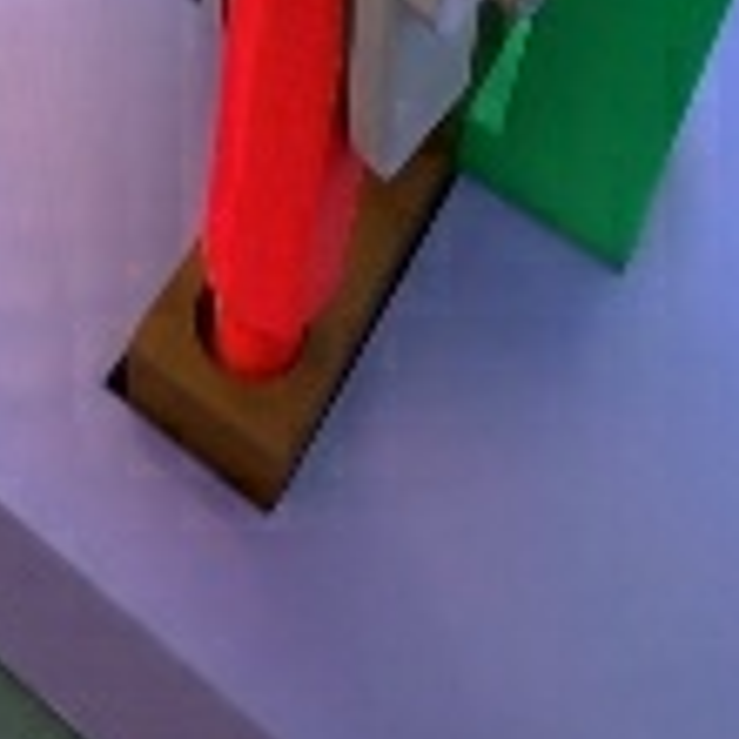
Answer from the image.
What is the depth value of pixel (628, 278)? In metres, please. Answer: Somewhere near 0.209 meters.
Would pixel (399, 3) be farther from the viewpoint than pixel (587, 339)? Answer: no
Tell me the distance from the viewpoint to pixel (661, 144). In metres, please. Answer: Somewhere near 0.192 meters.
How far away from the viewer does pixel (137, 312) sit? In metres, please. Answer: Estimated at 0.184 meters.
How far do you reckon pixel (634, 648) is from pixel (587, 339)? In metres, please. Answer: About 0.047 meters apart.
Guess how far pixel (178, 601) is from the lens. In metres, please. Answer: Its depth is about 0.161 meters.
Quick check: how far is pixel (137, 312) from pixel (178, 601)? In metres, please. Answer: Approximately 0.043 meters.
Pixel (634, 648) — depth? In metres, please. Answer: I'd estimate 0.172 meters.
